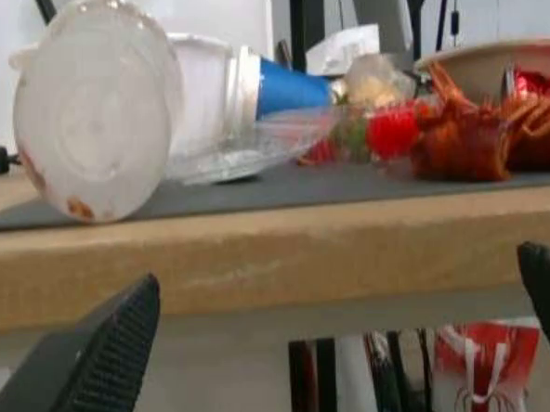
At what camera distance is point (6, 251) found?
0.156m

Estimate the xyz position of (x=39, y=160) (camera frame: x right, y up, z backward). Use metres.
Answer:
(-0.086, 0.012, -0.172)

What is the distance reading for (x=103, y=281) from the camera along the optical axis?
156 millimetres

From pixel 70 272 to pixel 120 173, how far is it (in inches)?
1.44

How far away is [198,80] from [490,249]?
1.125 feet

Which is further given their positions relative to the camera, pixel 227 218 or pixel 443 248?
pixel 227 218

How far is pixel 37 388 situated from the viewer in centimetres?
8.2

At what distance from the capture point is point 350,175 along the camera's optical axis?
0.247m

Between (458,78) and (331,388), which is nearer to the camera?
(458,78)

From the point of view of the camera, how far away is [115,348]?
3.88 inches

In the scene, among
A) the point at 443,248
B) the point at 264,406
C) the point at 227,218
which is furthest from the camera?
the point at 264,406

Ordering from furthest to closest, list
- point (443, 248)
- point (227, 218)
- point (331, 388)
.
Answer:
point (331, 388), point (227, 218), point (443, 248)

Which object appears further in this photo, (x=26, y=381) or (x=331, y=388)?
(x=331, y=388)

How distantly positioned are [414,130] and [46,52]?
0.204 meters

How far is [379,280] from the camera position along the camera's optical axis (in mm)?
154

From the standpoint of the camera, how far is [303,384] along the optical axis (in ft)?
3.817

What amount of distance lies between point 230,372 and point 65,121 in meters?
0.731

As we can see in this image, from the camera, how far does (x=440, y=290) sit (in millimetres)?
155

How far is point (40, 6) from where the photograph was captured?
701 millimetres

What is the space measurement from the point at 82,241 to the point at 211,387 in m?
0.748

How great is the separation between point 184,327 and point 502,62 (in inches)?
14.83

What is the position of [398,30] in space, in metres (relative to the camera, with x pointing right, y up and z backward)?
(0.351, 0.370, -1.274)

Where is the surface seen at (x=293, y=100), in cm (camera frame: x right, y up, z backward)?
(2.0, 7.9, -46.1)
